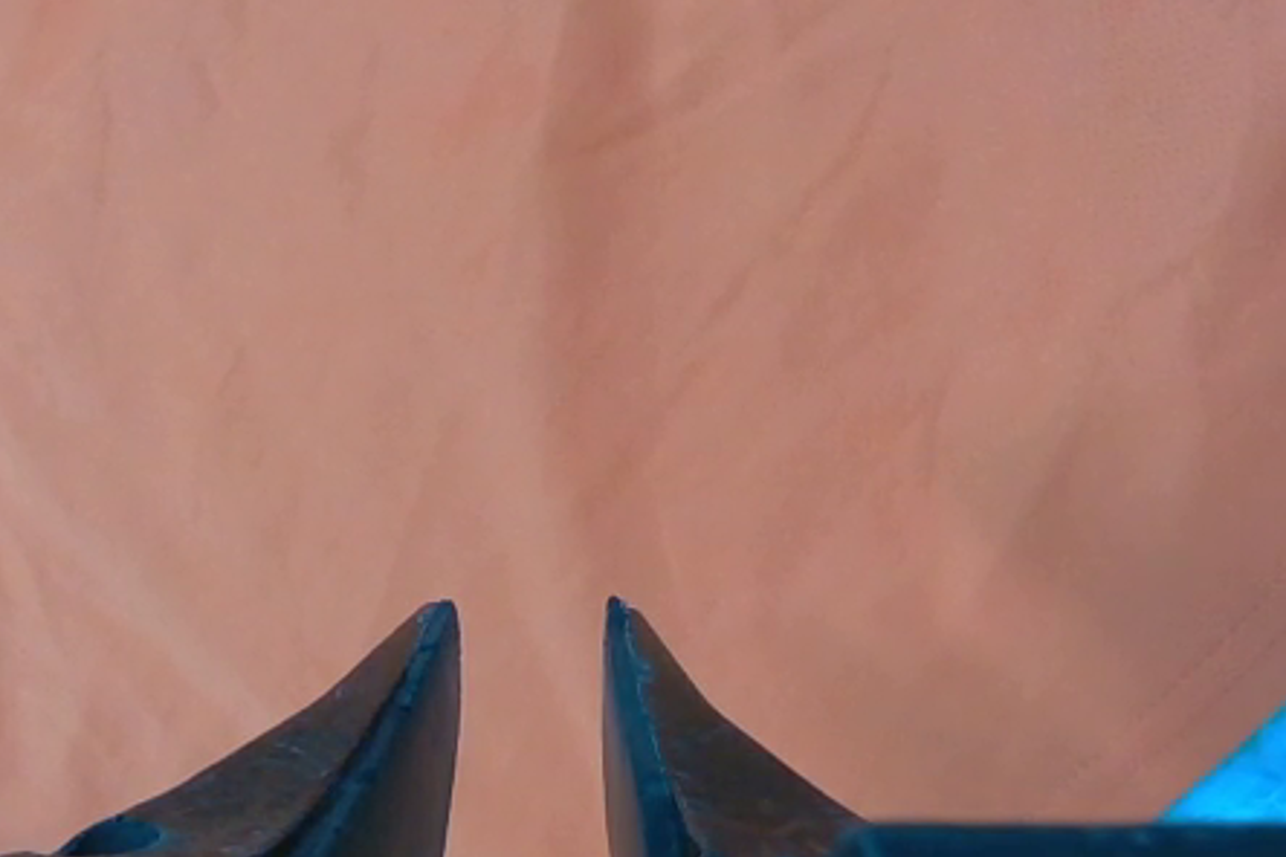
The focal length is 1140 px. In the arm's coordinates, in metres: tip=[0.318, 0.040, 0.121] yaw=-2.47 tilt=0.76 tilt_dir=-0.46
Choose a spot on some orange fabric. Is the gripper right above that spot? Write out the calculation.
Orange fabric: pixel (887, 238)
Where the gripper would land: (737, 485)
Gap right in the image ≈ 0.029 m
Gap up in the image ≈ 0.052 m
Image right, in the arm's axes = (cos(yaw), sin(yaw)) = (cos(-2.47), sin(-2.47)) = (-0.783, -0.622)
Image up, in the arm's axes = (-sin(yaw), cos(yaw)) = (0.622, -0.783)
Move = gap right × image right + gap up × image up = 0.029 × (-0.783, -0.622) + 0.052 × (0.622, -0.783) = (0.010, -0.059) m
New position = tip + move = (0.318, 0.040) + (0.010, -0.059) = (0.328, -0.019) m
Length of the move = √(0.010² + (-0.059)²) = 0.060 m
Lined up (within 0.02 m)? 0.060 ≥ 0.02, so no
